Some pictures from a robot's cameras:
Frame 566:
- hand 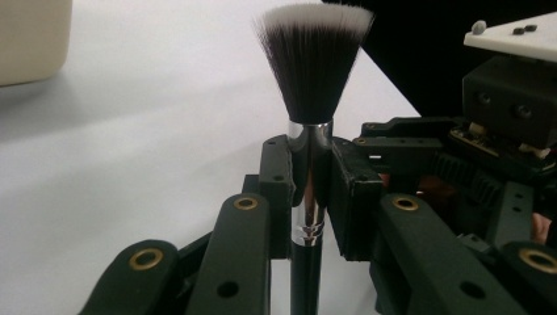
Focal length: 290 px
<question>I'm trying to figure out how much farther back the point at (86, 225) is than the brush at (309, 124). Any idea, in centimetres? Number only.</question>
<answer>4.6</answer>
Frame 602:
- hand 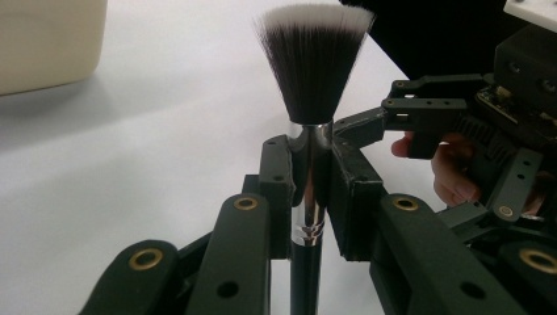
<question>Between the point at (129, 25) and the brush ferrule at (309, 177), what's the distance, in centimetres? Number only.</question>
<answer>20.1</answer>
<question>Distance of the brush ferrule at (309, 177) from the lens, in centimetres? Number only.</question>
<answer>9.3</answer>
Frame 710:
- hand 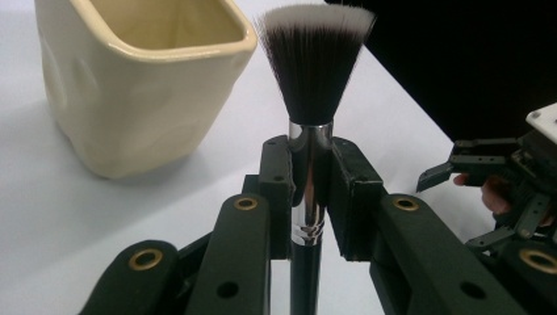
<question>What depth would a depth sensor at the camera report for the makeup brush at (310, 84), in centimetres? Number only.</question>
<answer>8.1</answer>
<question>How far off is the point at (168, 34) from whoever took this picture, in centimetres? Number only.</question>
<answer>19.1</answer>
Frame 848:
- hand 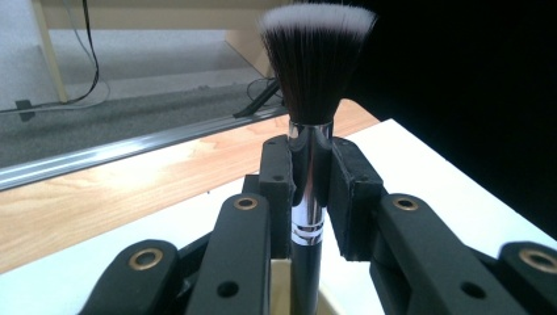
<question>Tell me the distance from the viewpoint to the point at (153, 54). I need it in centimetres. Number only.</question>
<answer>181.7</answer>
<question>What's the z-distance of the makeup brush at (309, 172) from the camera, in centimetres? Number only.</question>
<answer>9.3</answer>
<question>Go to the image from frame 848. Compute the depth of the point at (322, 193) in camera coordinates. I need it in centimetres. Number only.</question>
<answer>9.7</answer>
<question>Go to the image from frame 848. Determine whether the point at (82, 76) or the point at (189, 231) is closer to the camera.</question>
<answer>point at (189, 231)</answer>
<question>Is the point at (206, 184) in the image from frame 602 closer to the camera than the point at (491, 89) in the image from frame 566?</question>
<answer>No</answer>
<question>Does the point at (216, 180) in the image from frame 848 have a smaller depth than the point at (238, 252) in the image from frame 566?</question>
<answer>No</answer>
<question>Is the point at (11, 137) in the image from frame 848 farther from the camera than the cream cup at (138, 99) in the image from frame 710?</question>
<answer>Yes</answer>
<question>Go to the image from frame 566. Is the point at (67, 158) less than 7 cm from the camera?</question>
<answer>No</answer>
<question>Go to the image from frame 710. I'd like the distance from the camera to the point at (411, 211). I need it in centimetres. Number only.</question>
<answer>7.0</answer>
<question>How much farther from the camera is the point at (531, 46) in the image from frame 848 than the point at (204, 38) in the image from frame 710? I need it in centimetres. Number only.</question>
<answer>48.4</answer>
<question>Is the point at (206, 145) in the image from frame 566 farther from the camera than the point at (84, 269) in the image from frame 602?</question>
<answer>Yes</answer>
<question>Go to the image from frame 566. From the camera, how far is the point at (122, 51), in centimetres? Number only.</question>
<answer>19.6</answer>
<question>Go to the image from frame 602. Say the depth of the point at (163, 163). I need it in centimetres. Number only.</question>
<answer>17.3</answer>
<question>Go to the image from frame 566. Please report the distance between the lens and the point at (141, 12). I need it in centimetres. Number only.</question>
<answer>22.5</answer>
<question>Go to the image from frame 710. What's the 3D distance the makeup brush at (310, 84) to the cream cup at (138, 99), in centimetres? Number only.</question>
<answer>7.8</answer>
